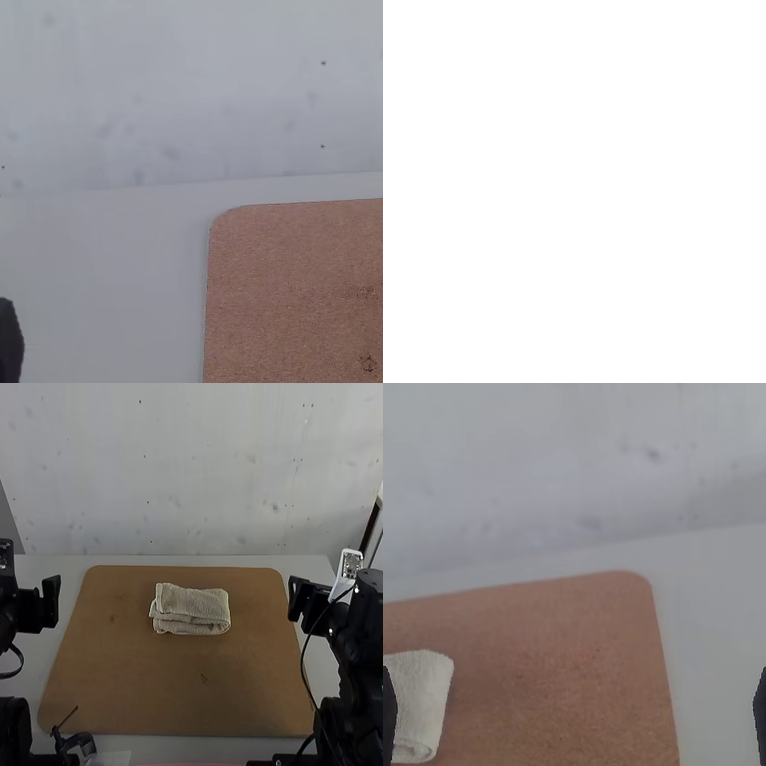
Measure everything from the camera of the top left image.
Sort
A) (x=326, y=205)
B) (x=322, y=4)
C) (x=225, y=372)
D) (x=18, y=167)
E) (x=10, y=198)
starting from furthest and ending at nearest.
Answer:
(x=18, y=167) > (x=322, y=4) > (x=10, y=198) > (x=326, y=205) > (x=225, y=372)

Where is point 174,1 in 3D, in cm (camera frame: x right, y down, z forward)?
(-2.8, -26.5, 68.1)

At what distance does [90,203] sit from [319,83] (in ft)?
1.33

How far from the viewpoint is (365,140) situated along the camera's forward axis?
2.645 ft

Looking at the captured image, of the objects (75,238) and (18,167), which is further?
(18,167)

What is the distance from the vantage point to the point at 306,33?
701mm

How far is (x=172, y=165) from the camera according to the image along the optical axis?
33.60 inches

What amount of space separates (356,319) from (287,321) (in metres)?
0.06

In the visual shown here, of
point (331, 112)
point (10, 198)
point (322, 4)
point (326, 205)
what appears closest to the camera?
point (326, 205)

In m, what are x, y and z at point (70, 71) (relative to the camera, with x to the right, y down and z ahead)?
(-0.186, -0.183, 0.752)

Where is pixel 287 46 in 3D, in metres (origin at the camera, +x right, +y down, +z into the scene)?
(0.135, -0.211, 0.715)

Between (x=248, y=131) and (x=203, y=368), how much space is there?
0.50 metres

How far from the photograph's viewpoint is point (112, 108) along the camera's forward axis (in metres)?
0.79

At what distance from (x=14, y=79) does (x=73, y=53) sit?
11.1 cm

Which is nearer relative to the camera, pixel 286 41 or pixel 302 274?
pixel 302 274

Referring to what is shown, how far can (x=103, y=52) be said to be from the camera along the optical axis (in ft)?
2.40

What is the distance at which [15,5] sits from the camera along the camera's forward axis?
684 millimetres

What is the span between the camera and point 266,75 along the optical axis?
746mm

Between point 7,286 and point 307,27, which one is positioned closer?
point 7,286

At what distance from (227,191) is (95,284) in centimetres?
16.5

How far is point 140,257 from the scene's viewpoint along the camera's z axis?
463 millimetres

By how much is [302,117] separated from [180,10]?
9.96 inches

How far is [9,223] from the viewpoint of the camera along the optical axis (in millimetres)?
525
